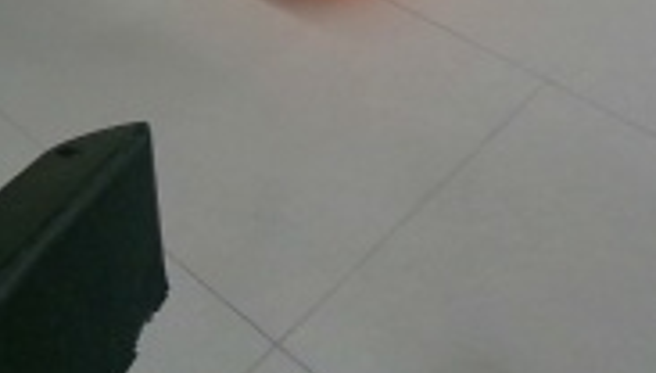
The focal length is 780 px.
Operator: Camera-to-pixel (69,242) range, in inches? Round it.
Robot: about 3 inches
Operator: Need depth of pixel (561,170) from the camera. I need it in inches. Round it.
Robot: about 7 inches
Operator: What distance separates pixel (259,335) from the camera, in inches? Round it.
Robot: about 6 inches
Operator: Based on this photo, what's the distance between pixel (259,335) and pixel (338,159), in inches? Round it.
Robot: about 2 inches
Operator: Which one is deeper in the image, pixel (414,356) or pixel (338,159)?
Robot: pixel (338,159)
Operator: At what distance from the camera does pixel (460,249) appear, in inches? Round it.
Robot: about 6 inches
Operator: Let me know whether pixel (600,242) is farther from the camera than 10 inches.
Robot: no
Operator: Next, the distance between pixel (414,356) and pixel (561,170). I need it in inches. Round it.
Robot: about 2 inches
